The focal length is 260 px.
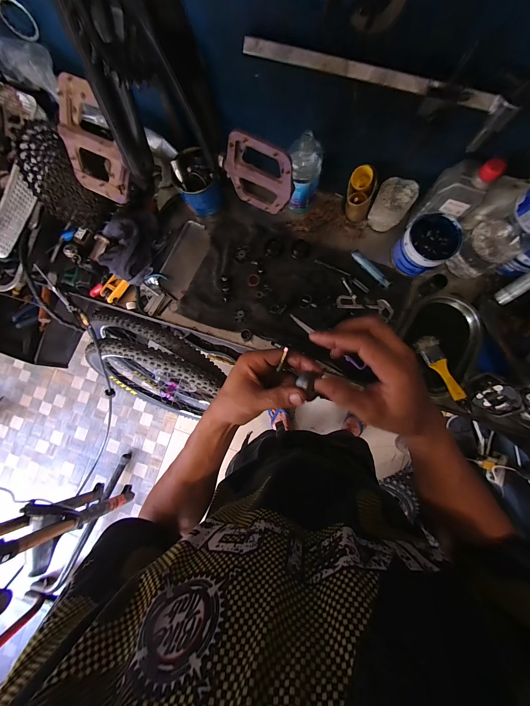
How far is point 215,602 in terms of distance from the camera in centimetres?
18.9

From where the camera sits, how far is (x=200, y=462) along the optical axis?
0.349 metres

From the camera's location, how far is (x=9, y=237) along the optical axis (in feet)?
1.787

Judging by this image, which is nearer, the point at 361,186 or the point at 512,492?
the point at 361,186

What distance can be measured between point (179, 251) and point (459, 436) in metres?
1.240

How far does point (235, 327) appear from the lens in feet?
1.954

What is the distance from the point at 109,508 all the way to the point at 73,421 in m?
0.737

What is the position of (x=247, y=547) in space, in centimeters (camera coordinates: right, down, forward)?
(-1.5, 17.2, 22.9)

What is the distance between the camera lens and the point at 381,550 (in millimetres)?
229

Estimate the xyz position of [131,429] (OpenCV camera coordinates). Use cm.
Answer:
(-74.9, 42.8, 145.2)

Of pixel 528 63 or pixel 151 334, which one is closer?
pixel 528 63

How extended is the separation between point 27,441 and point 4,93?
5.318ft

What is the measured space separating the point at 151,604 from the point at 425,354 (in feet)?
1.937

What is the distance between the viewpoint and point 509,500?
930mm

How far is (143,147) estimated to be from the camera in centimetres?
28.9

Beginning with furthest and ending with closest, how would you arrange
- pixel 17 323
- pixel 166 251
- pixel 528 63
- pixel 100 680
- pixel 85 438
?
1. pixel 85 438
2. pixel 17 323
3. pixel 166 251
4. pixel 528 63
5. pixel 100 680

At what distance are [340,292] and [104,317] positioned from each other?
0.788 m

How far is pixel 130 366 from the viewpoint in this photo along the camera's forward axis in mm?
1328

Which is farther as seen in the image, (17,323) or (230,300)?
(17,323)

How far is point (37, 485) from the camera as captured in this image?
144.5 cm

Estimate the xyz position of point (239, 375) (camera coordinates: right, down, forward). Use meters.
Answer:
(-0.030, 0.026, 0.304)

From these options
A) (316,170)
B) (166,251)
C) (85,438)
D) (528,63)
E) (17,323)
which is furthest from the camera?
(85,438)

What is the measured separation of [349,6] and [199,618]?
654mm
